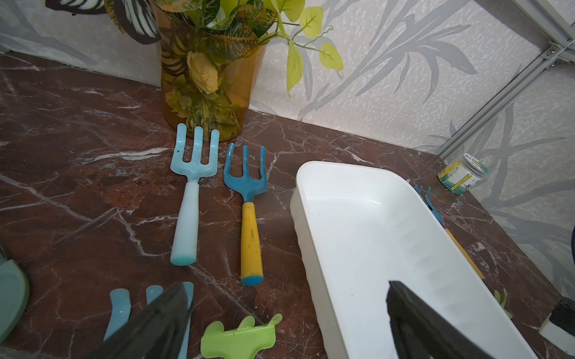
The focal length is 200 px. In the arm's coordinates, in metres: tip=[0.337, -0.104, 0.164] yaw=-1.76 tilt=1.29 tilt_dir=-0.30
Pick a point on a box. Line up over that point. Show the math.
Box: pixel (373, 232)
Going straight down, the gripper lands at: (231, 347)
Error right in the picture ≈ 0.222 m
Error up in the picture ≈ 0.163 m
Picture right, in the arm's axes = (cos(yaw), sin(yaw)) = (cos(-1.76), sin(-1.76)) = (-0.188, -0.982)
Picture up, in the arm's axes = (-sin(yaw), cos(yaw)) = (0.982, -0.188)
Move = error right × picture right + error up × picture up = 0.222 × (-0.188, -0.982) + 0.163 × (0.982, -0.188) = (0.118, -0.249) m
Target = tip + move = (0.337, -0.104) + (0.118, -0.249) = (0.455, -0.353) m
Length of the move = √(0.118² + (-0.249)²) = 0.276 m
Lined up before moving (within 0.02 m)? 0.276 ≥ 0.02, so no
